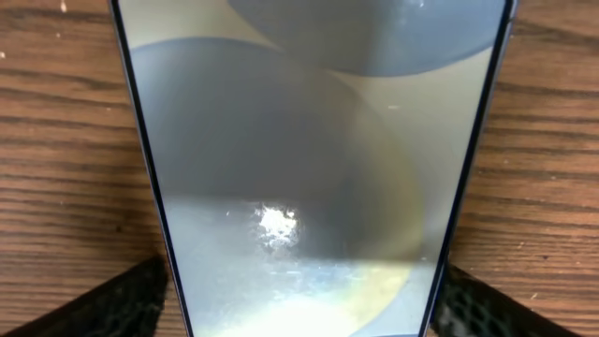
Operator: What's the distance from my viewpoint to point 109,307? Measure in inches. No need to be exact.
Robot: 3 inches
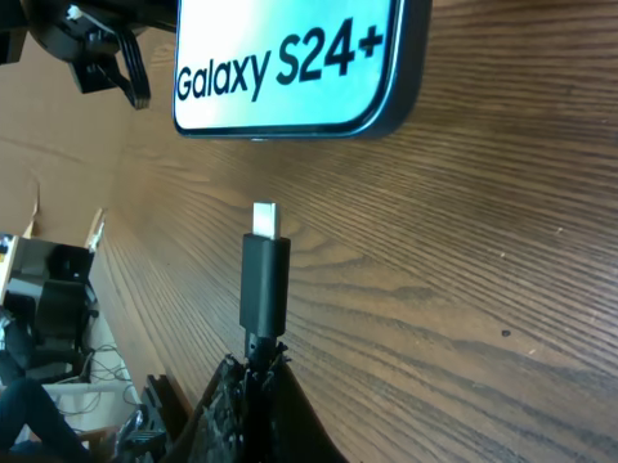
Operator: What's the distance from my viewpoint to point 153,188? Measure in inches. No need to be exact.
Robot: 21 inches
